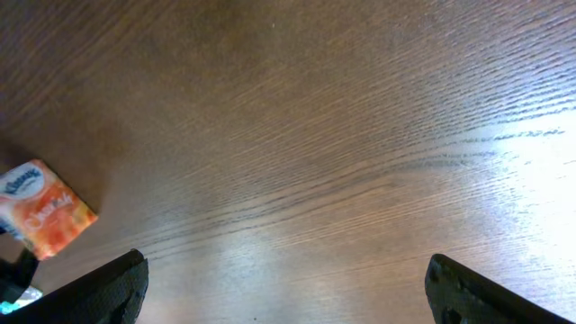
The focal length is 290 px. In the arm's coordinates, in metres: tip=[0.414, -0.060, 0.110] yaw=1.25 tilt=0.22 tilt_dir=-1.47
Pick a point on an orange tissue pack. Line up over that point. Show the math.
Orange tissue pack: at (47, 216)
Spot straight below the gripper: (321, 128)
Gap right in the picture ≈ -0.231 m
Gap up in the picture ≈ -0.091 m
Picture right, in the arm's axes = (cos(yaw), sin(yaw)) = (cos(1.25), sin(1.25)) = (0.315, 0.949)
Picture up, in the arm's axes = (-sin(yaw), cos(yaw)) = (-0.949, 0.315)
Move = gap right × picture right + gap up × picture up = -0.231 × (0.315, 0.949) + (-0.091) × (-0.949, 0.315) = (0.014, -0.248) m
New position = tip + move = (0.414, -0.060) + (0.014, -0.248) = (0.428, -0.308) m
Distance to move = √(0.014² + (-0.248)²) = 0.248 m
Lined up already (within 0.02 m)? 0.248 ≥ 0.02, so no
